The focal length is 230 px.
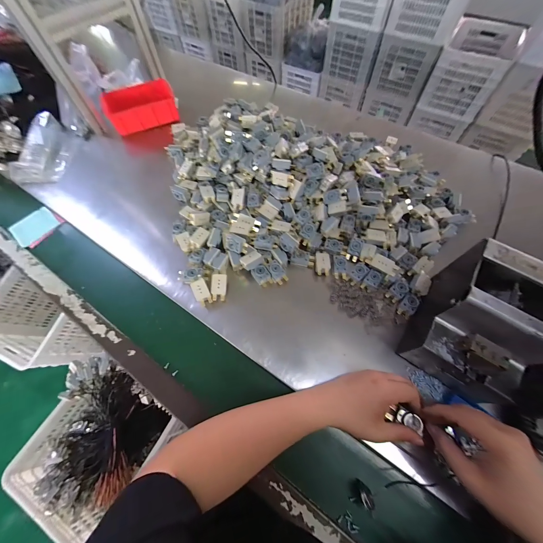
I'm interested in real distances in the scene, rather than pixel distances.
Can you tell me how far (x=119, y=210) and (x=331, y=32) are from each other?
6.490 feet

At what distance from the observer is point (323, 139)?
1.769 feet

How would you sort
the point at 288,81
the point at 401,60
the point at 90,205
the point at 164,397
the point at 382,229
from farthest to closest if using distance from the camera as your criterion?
1. the point at 288,81
2. the point at 401,60
3. the point at 90,205
4. the point at 382,229
5. the point at 164,397

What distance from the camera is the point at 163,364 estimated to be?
41.5 cm

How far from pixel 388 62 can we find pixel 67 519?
8.751 ft

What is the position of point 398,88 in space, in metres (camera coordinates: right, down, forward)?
(0.889, -1.281, 1.622)

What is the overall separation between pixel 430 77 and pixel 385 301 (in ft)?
6.16

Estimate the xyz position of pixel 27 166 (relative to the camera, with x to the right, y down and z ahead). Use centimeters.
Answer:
(-63.2, -27.3, 60.2)

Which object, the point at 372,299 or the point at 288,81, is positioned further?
the point at 288,81

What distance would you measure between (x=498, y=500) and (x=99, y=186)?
47.74 inches

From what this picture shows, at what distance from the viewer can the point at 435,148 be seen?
2.113ft

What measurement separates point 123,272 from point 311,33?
245.2cm

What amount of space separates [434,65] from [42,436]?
8.723 feet

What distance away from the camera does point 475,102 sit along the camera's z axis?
1436 millimetres

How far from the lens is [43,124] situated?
0.67 metres

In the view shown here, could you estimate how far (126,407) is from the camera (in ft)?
2.55

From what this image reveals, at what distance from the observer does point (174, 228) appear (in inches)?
20.02

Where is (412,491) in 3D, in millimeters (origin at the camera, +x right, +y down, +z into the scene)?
(200, 312, 329)

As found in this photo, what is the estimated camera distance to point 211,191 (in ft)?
1.73

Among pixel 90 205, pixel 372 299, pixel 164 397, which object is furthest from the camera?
pixel 90 205

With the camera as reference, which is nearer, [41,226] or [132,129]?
[41,226]

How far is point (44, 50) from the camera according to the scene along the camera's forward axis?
550 mm

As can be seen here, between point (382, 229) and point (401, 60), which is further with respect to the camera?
point (401, 60)
